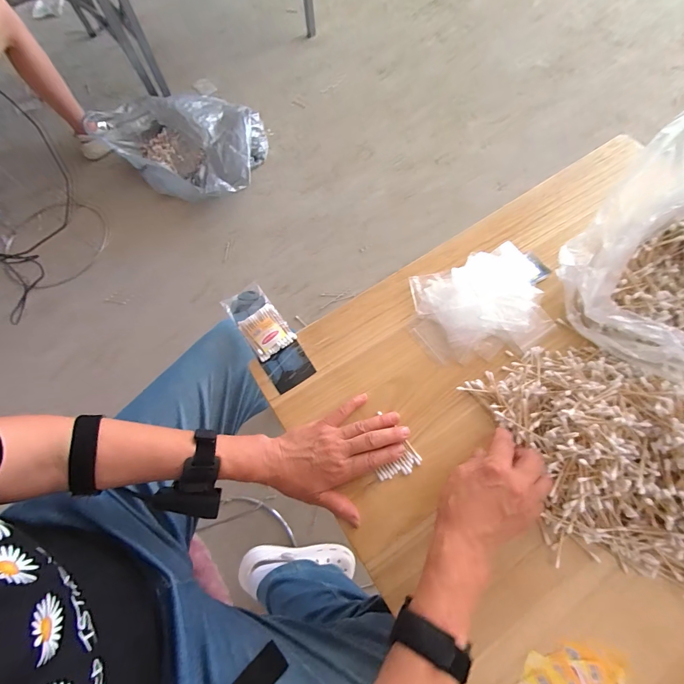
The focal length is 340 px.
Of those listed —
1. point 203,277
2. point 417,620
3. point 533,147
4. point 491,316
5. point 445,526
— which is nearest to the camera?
point 417,620

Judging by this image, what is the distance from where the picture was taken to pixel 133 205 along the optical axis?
1242mm

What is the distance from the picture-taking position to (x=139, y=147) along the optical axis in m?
1.24

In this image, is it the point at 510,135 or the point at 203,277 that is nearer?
the point at 203,277

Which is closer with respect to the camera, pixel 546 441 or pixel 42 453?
pixel 42 453

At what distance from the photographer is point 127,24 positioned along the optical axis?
1210mm

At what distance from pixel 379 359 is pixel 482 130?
1.29 meters

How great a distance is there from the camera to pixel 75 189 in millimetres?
1221

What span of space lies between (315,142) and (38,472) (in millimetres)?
1332

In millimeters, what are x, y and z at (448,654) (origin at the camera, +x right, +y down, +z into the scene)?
(79, 232, 254)

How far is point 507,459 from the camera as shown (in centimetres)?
35.6

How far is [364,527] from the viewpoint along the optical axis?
0.41 metres

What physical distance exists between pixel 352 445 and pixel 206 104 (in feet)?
4.53

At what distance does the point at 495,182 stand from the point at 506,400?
1078 mm

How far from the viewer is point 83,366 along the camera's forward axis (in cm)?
102.1

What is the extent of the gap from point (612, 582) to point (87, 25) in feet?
8.17

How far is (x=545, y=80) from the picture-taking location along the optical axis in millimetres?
1385

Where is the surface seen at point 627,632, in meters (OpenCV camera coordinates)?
(0.297, 0.303, 0.356)

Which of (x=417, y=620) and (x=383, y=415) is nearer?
(x=417, y=620)

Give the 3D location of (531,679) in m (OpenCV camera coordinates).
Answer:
(0.193, 0.344, 0.349)

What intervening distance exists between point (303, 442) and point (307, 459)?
2.5 centimetres

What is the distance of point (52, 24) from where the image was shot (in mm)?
1641

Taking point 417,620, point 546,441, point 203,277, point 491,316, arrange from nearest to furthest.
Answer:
point 417,620 → point 546,441 → point 491,316 → point 203,277
